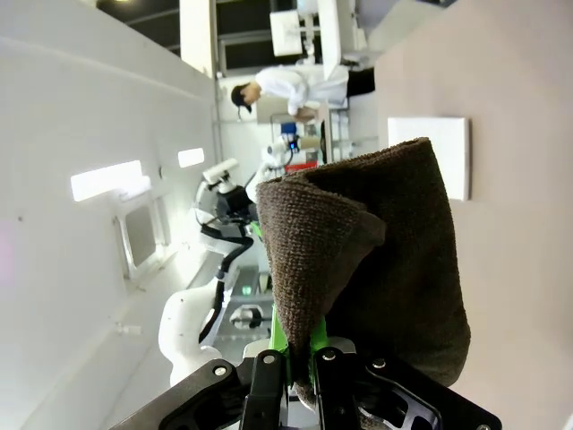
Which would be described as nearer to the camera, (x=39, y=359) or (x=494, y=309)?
(x=494, y=309)

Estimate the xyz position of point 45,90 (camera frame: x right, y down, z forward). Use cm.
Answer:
(-158.3, -86.1, 159.4)

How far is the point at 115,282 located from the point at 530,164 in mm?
2752

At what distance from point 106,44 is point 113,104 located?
57.9 cm

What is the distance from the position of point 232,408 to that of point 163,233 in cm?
360.2

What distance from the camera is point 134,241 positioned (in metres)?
2.812

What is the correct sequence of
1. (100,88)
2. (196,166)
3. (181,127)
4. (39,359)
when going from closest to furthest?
(39,359) < (100,88) < (181,127) < (196,166)

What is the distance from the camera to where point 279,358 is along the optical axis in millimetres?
108

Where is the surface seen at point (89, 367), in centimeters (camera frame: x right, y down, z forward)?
(-137.0, 101.8, 182.3)

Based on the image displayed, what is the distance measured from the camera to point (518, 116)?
0.256 m

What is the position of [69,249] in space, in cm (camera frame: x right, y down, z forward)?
(-146.8, 18.9, 186.2)

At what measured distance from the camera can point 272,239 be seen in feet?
0.418

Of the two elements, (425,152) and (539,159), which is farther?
(539,159)

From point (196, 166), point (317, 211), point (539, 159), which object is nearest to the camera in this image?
point (317, 211)

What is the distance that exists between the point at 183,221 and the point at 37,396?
3.001m

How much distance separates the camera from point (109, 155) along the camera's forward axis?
2468 mm

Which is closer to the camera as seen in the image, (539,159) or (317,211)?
(317,211)

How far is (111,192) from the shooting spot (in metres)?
2.467

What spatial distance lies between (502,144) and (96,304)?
252.0cm

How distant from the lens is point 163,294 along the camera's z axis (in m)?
3.259

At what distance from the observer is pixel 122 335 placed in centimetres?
233.8

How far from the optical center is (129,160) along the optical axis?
2.803 m

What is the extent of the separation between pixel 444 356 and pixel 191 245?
14.341 feet
